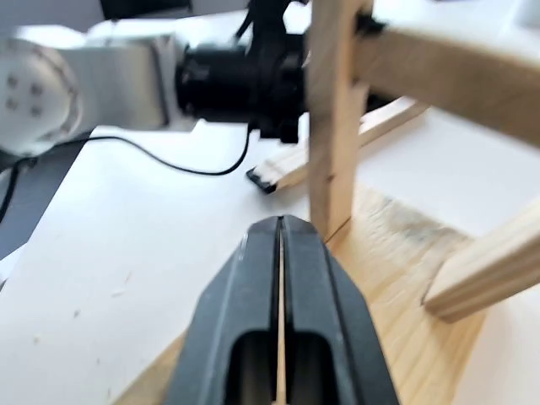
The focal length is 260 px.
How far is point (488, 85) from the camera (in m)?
0.105
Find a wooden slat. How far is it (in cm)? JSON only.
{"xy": [488, 86], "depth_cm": 10.5}
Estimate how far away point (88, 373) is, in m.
0.165
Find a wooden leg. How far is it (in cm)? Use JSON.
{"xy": [495, 267], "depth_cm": 12.5}
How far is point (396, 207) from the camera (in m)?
0.222
